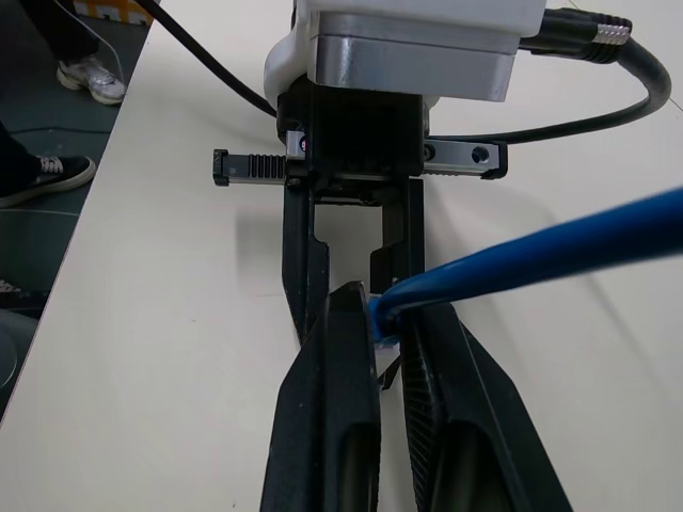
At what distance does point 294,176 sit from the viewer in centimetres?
13.4

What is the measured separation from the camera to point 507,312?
0.179 meters

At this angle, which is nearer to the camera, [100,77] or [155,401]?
[155,401]

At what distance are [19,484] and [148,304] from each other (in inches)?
2.70

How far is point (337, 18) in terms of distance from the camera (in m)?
0.077

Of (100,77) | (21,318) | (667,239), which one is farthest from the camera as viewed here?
(100,77)

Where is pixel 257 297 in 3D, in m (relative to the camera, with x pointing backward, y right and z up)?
(-0.171, -0.032, -0.017)

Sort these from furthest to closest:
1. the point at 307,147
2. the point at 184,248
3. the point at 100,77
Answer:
the point at 100,77
the point at 184,248
the point at 307,147

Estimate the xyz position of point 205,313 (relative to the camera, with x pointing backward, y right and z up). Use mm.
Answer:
(-167, -52, -23)

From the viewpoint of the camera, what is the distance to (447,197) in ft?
0.682

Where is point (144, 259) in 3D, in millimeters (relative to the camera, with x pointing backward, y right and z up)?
(-179, -82, -2)

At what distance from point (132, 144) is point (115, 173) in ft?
0.069

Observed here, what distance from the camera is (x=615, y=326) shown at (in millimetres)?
183

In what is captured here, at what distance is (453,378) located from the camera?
0.064 metres

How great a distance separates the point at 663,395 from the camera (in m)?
0.167

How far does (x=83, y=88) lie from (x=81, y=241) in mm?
1366

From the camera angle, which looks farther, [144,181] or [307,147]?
[144,181]

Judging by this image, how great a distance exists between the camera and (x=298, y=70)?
0.421ft

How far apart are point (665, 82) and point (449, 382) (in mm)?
110

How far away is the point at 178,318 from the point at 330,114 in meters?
0.098

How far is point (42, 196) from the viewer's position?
3.454ft

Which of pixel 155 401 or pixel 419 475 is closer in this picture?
pixel 419 475

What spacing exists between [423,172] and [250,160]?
0.203ft
